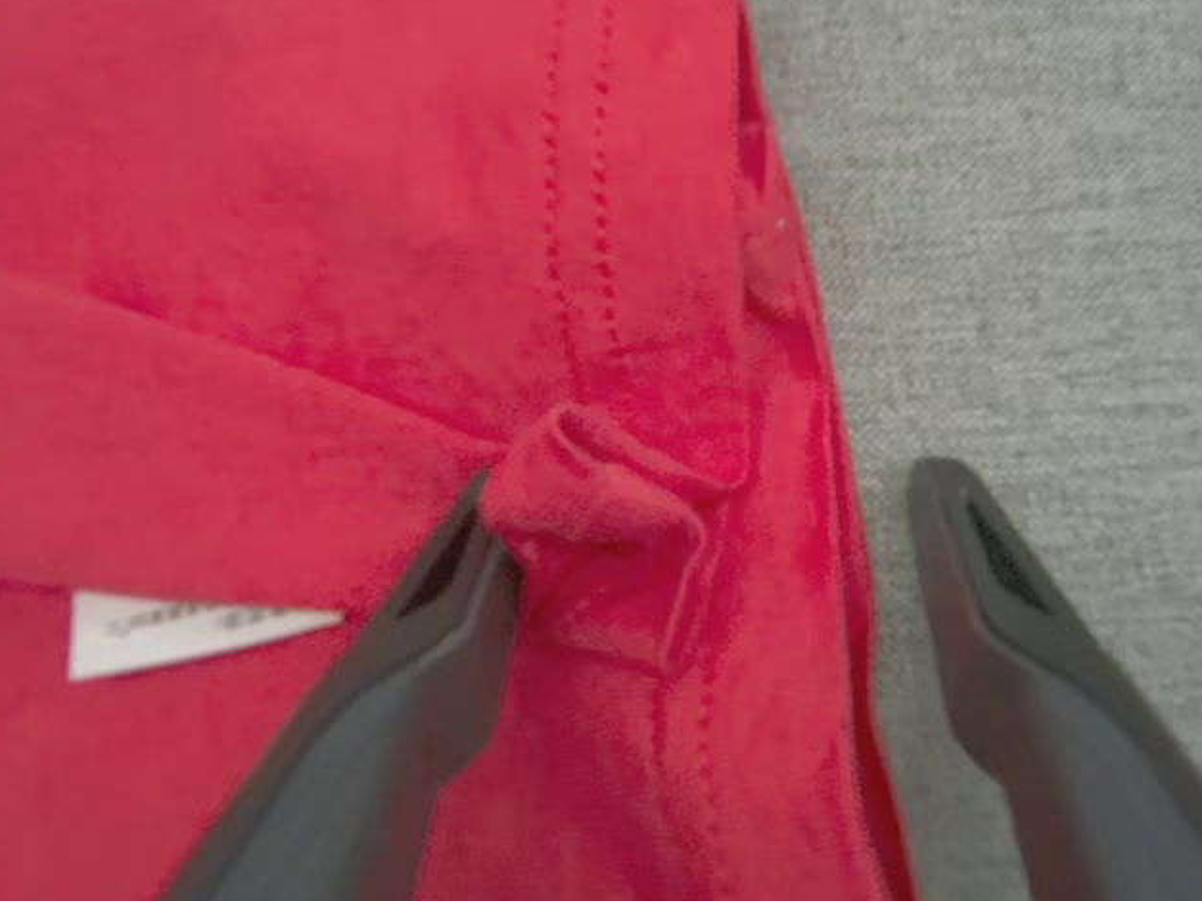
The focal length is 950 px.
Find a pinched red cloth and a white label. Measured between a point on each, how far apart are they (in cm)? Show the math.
Pinched red cloth: pixel (56, 240), depth: about 10.6 cm
White label: pixel (133, 633), depth: about 9.8 cm
Gap in the image plane: about 4.5 cm
Depth gap = 10.6 - 9.8 = 0.8 cm
Straight-line distance = sqrt(gap in the image plane^2 + depth gap^2) = sqrt(4.5^2 + 0.8^2) = 4.6 cm
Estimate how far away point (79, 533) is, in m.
0.10
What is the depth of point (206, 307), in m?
0.10
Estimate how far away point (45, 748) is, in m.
0.10
